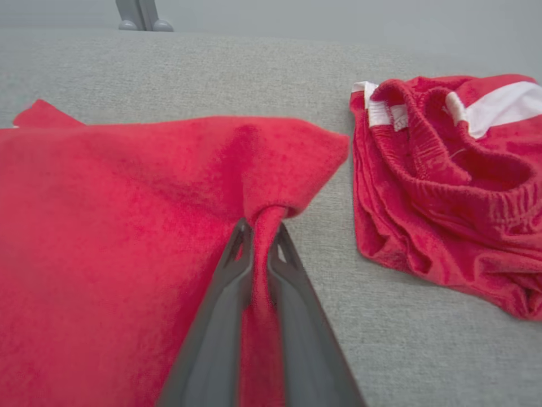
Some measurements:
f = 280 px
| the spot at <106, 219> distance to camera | 126 mm |
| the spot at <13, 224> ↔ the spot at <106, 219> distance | 45 mm |
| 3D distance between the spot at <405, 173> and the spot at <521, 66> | 714 mm |
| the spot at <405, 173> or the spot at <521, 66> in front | The spot at <405, 173> |
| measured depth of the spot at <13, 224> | 122 mm |
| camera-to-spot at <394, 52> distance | 305 mm |
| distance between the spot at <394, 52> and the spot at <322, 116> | 152 mm |
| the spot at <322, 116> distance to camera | 224 mm |
